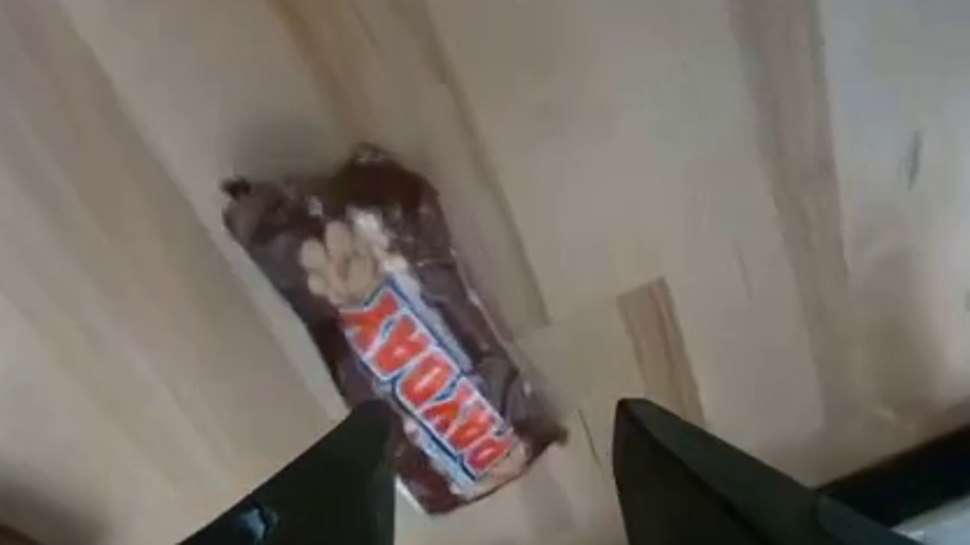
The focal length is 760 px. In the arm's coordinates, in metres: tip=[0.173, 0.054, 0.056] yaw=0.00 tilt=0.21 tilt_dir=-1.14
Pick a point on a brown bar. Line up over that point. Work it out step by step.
Brown bar: pixel (406, 355)
Going straight down, the gripper lands at: (476, 240)
Gap right in the image: about -0.016 m
Gap up in the image: about -0.014 m
Image right, in the arm's axes = (cos(yaw), sin(yaw)) = (cos(0.00), sin(0.00)) = (1.000, 0.000)
Image up, in the arm's axes = (-sin(yaw), cos(yaw)) = (0.000, 1.000)
Move = gap right * image right + gap up * image up = -0.016 * (1.000, 0.000) + (-0.014) * (0.000, 1.000) = (-0.016, -0.014) m
Goal = tip + move = (0.173, 0.054) + (-0.016, -0.014) = (0.157, 0.040) m
Distance to move = sqrt((-0.016)^2 + (-0.014)^2) = 0.021 m
Lined up to begin with (within 0.02 m)? 0.021 >= 0.02, so no
